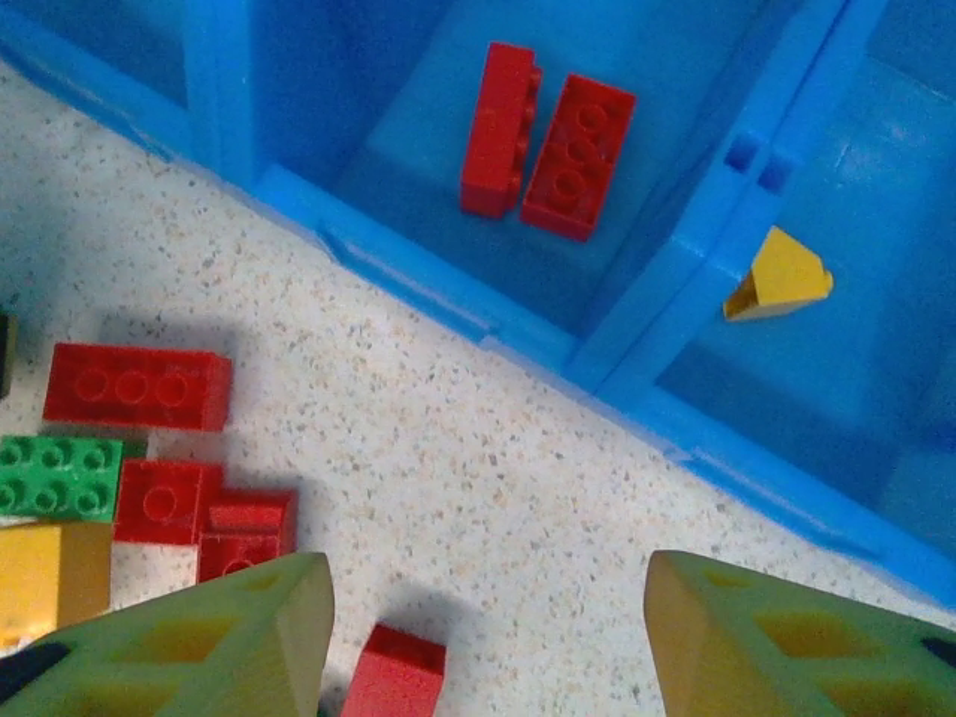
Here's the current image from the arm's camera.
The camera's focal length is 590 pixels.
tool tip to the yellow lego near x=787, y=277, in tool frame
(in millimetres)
120 mm to the right, 1 mm up and 155 mm forward.
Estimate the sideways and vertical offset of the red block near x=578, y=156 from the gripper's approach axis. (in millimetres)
40 mm to the right and 42 mm up.
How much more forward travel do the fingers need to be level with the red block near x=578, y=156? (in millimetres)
194 mm.
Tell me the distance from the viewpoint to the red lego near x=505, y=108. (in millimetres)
237 mm.
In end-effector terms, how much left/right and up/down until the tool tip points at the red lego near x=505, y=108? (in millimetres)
8 mm to the right and 61 mm up.
